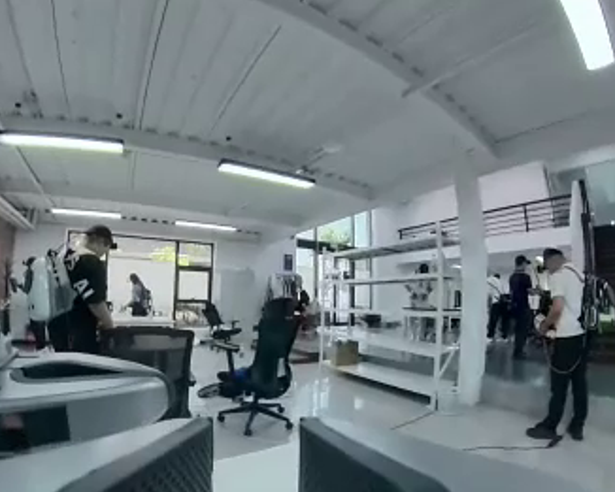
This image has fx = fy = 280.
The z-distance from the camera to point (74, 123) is 2.2 meters.
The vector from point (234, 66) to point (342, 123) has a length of 1.2 meters.
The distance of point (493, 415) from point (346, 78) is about 3.3 meters.
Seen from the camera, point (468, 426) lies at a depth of 2.2 meters.
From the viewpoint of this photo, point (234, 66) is 1.9 meters away.
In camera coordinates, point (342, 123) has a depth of 2.7 meters.
